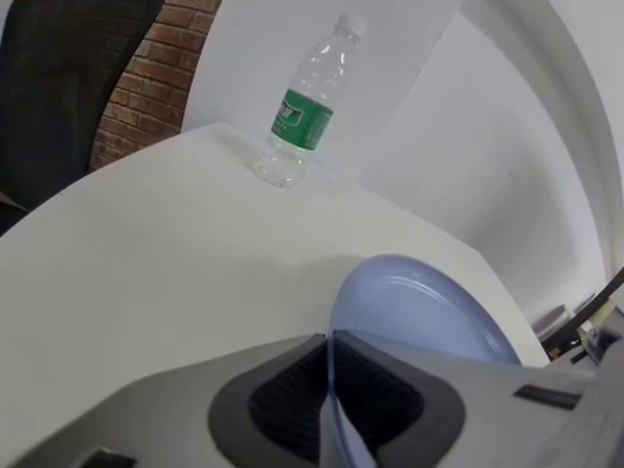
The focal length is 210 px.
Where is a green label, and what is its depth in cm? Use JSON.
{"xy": [300, 120], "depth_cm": 22.4}
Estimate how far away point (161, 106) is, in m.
0.50
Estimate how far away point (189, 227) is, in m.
0.15
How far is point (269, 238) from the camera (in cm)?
19.2
